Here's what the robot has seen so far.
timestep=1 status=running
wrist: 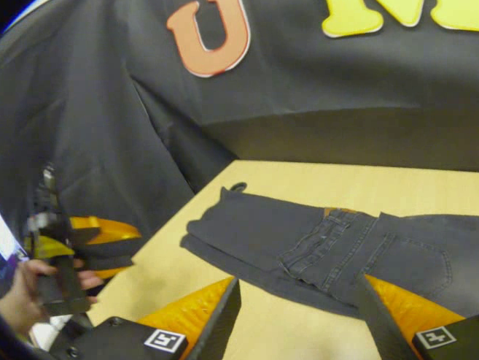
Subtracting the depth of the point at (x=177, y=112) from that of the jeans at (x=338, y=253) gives -0.54 m.
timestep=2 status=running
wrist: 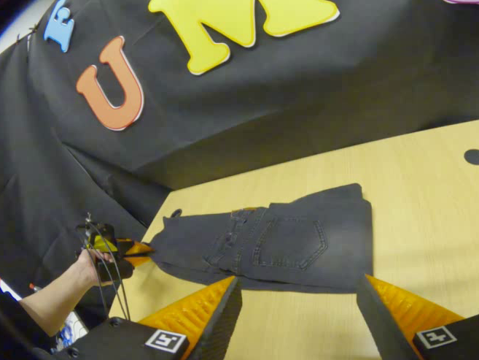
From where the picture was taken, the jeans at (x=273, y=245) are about 0.39 m away.
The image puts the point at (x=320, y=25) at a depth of 0.37 m.
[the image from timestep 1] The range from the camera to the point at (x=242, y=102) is 0.64 m.
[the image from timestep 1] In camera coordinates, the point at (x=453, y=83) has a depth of 0.26 m.
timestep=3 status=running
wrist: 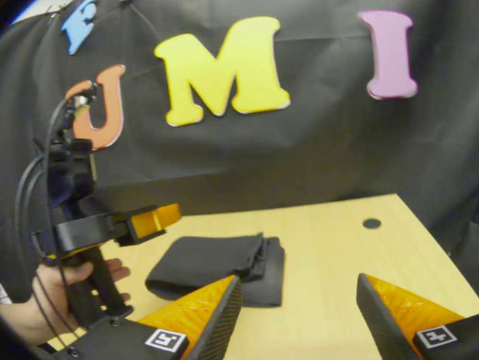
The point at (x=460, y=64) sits 0.37 m from the camera.
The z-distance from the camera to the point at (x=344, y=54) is 0.49 m.
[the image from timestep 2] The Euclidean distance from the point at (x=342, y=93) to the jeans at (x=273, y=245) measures 0.40 m.
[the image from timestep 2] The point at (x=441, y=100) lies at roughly 0.37 m from the camera.
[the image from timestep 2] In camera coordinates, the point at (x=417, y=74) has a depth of 0.35 m.
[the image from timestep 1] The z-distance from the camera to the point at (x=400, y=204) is 0.39 m.
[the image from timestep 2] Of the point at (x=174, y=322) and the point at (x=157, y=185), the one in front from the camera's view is the point at (x=174, y=322).
